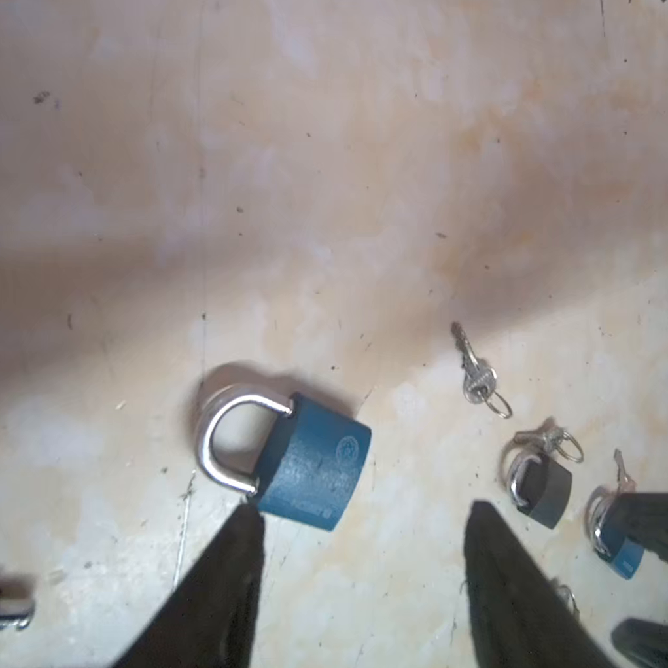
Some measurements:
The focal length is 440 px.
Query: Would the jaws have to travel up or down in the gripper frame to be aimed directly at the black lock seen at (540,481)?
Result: In the gripper's frame, the vertical direction toward the black lock seen at (540,481) is down.
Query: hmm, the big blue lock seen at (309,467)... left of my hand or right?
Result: Pretty sure it's left.
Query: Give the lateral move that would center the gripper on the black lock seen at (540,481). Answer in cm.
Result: Roughly 9.8 cm to the right.
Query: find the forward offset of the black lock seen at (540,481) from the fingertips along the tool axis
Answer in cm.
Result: 10.6 cm.
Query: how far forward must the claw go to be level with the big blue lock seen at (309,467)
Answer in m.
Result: Approx. 0.048 m.
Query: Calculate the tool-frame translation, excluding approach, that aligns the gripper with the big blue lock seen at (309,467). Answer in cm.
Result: It's 1.7 cm to the left and 3.5 cm down in the gripper's frame.
